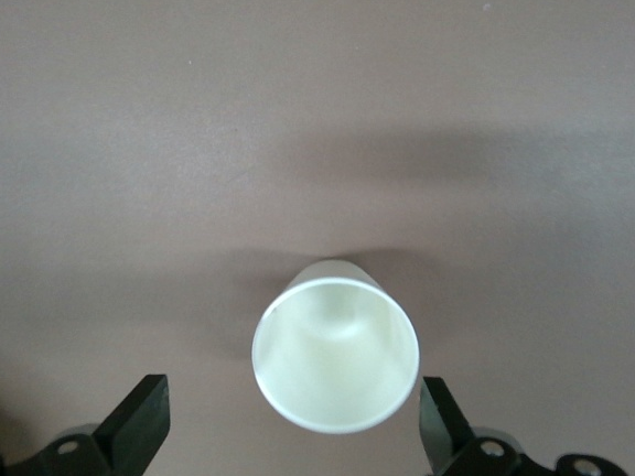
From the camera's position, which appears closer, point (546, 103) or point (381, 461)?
point (546, 103)

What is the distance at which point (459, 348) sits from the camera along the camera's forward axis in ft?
0.924

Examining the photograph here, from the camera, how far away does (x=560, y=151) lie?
25.8 cm

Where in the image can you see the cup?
(334, 355)

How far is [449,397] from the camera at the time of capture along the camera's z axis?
0.435ft

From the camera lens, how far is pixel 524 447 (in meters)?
0.294

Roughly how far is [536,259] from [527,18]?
14.5cm

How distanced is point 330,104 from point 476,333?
0.175 m

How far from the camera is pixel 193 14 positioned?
24.8 centimetres

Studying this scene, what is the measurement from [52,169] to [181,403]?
0.174 metres

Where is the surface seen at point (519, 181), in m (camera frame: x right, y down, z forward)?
(0.125, -0.035, 0.262)

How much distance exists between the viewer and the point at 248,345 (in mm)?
283

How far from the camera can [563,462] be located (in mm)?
97

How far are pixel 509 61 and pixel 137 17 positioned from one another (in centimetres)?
22.0

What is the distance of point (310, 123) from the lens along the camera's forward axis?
0.258m

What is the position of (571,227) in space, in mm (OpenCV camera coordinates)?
(160, -7, 266)

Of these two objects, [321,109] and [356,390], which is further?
[321,109]

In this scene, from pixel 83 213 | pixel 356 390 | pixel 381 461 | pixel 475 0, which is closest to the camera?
pixel 356 390
